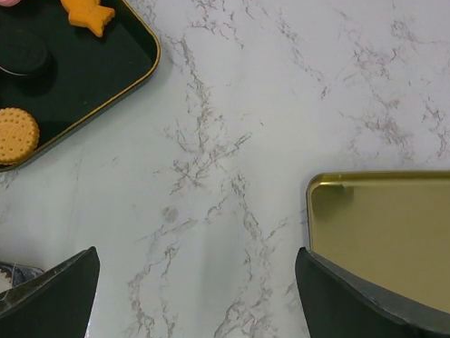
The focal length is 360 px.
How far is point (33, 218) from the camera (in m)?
0.290
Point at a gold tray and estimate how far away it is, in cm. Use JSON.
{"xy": [410, 232], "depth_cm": 28.4}
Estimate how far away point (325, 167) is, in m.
0.299
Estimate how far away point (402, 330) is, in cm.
7.2
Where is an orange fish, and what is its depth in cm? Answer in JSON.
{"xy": [83, 9], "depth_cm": 31.1}
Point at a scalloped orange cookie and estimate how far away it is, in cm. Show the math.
Position in the image: (11, 133)
Opposite edges: (9, 108), (9, 164)
Size in pixels = 164 - 108 = 56 px
Real size ~ 4.8 cm
Depth = focal length * real size / size in pixels = 360 * 4.8 / 56 = 30.9 cm
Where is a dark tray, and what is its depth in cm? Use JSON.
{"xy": [93, 71], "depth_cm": 31.4}
